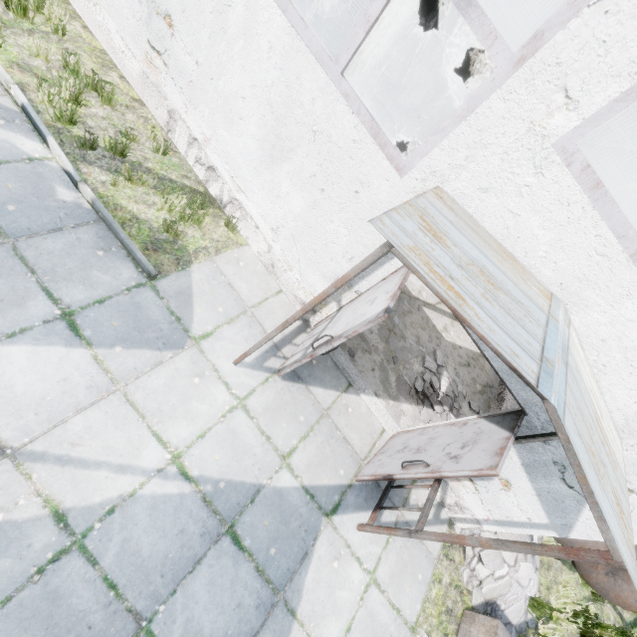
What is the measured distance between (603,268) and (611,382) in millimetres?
1239

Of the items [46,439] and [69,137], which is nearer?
[46,439]

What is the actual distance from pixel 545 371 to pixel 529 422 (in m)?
2.22

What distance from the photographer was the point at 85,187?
4074 mm

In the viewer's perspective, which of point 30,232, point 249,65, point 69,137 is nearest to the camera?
point 30,232

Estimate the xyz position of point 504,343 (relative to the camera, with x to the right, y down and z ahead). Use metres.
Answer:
(1.26, 0.17, 2.17)

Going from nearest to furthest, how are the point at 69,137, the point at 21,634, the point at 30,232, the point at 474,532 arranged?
the point at 21,634
the point at 30,232
the point at 69,137
the point at 474,532

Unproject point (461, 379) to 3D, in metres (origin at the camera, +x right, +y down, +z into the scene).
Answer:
(3.32, 1.42, 7.39)

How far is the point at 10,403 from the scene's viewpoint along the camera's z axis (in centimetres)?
300

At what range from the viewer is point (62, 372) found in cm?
331

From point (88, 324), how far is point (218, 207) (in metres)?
2.80

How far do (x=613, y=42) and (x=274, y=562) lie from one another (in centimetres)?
571

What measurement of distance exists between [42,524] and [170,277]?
114 inches

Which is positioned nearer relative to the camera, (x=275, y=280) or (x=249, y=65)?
(x=249, y=65)

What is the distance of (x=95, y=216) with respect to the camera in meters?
4.14

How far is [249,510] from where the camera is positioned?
3.82 m

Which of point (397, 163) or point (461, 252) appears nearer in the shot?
point (461, 252)

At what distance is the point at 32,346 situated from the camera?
10.7 ft

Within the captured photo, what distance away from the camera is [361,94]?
10328 mm

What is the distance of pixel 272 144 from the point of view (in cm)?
429

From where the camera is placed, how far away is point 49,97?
4.30 metres

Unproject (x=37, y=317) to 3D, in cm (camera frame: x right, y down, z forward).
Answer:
(-298, -2, 338)

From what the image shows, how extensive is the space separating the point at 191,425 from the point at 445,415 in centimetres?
498
